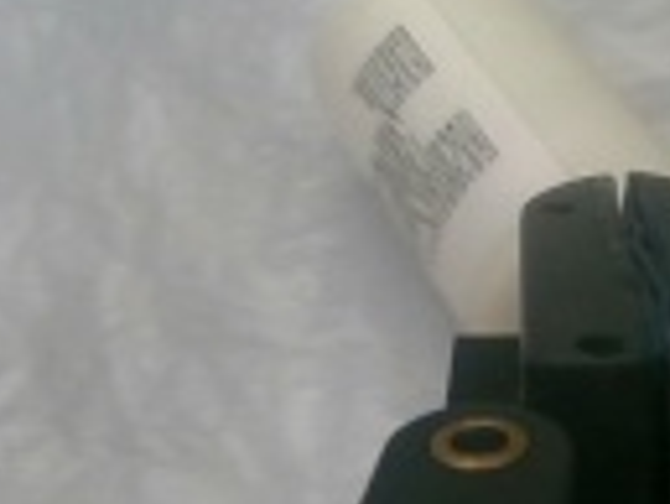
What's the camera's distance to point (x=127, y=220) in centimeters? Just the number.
15
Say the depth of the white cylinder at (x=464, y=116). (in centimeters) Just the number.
12
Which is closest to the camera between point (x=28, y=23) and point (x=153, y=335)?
point (x=153, y=335)
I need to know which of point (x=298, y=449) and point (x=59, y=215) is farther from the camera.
point (x=59, y=215)
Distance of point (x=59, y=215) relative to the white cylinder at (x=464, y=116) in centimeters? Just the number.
6
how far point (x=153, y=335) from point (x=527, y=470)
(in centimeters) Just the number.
8
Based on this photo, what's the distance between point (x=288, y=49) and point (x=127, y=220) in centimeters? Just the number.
3
